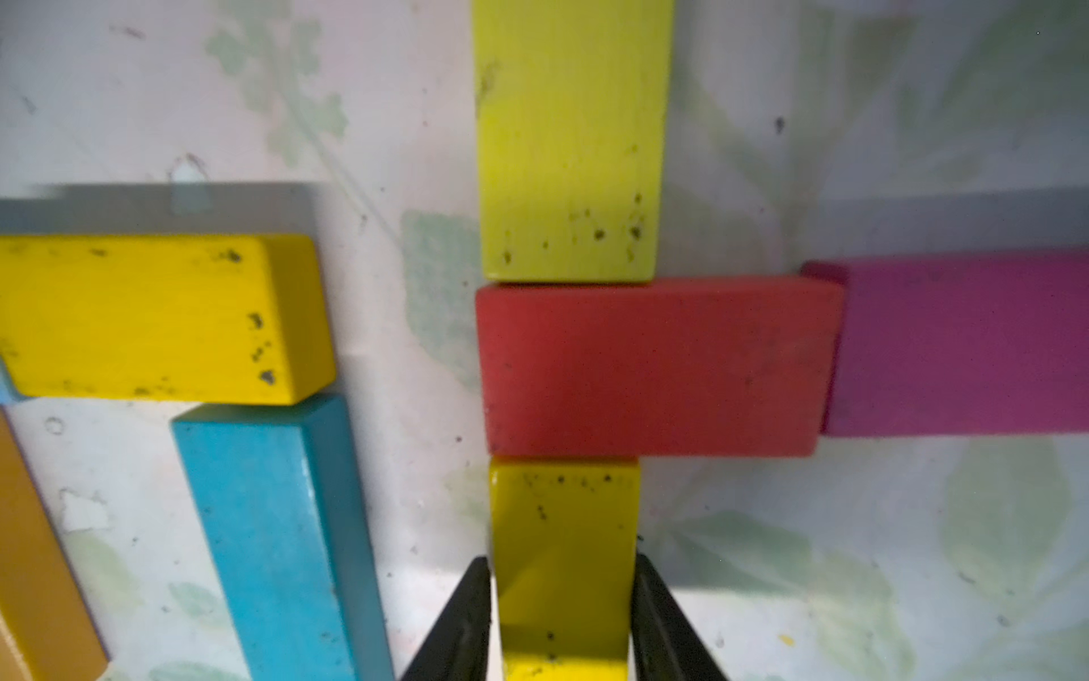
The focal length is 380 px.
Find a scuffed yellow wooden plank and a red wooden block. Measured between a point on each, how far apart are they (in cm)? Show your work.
Scuffed yellow wooden plank: at (562, 518), depth ≈ 7.6 cm
Red wooden block: at (654, 369), depth ≈ 6.7 cm
Gap in the image plane ≈ 3.2 cm
Depth gap = 7.6 − 6.7 = 0.9 cm
Straight-line distance = √(gap in the image plane² + depth gap²) = √(3.2² + 0.9²) = 3.3 cm
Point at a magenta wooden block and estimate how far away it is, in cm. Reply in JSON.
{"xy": [960, 345], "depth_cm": 6.2}
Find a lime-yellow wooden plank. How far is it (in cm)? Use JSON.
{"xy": [569, 136], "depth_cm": 5.8}
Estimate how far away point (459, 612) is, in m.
0.075
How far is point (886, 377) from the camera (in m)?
0.064
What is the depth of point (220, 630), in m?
0.114
